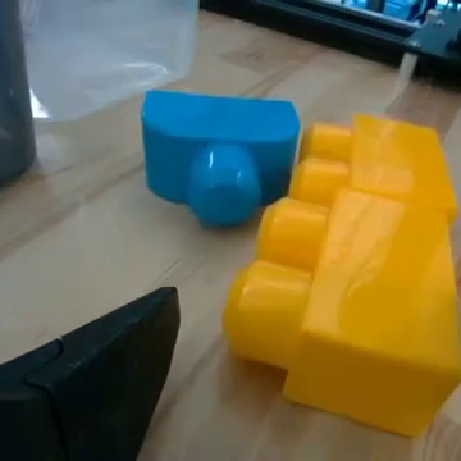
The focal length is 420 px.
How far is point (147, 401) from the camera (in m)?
0.088
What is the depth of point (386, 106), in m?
0.282
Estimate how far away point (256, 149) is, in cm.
15.8
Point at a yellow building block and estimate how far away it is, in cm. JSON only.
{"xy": [342, 314], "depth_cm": 9.8}
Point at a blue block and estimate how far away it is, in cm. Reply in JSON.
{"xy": [219, 138], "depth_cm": 15.3}
